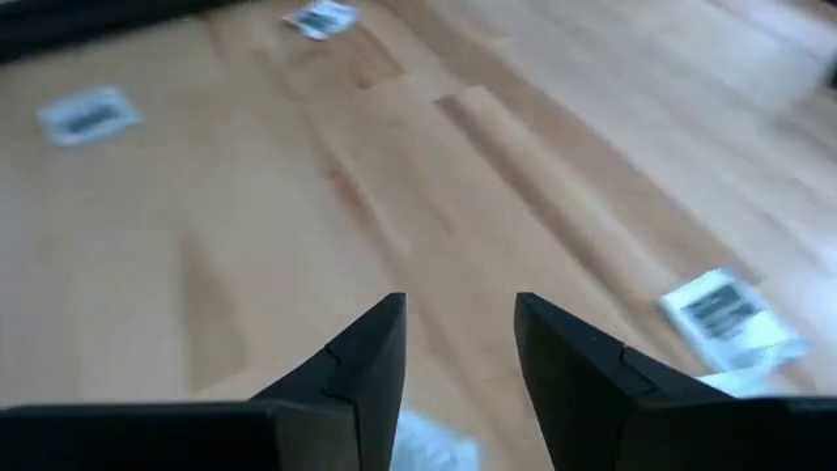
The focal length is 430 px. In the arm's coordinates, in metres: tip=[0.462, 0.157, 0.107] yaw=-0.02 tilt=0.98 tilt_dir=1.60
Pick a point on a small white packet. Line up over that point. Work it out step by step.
Small white packet: at (92, 115)
Spot straight below the gripper: (464, 411)
Offset right in the picture ~ -0.268 m
Offset up in the picture ~ 0.207 m
Picture right, in the arm's axes = (cos(yaw), sin(yaw)) = (cos(-0.02), sin(-0.02)) = (1.000, -0.020)
Picture up, in the arm's axes = (-sin(yaw), cos(yaw)) = (0.020, 1.000)
Move = offset right * picture right + offset up * picture up = -0.268 * (1.000, -0.020) + 0.207 * (0.020, 1.000) = (-0.264, 0.212) m
Target = tip + move = (0.462, 0.157) + (-0.264, 0.212) = (0.198, 0.369) m
Distance to move = sqrt((-0.264)**2 + 0.212**2) = 0.339 m
Lined up to begin with (within 0.02 m)? 0.339 >= 0.02, so no
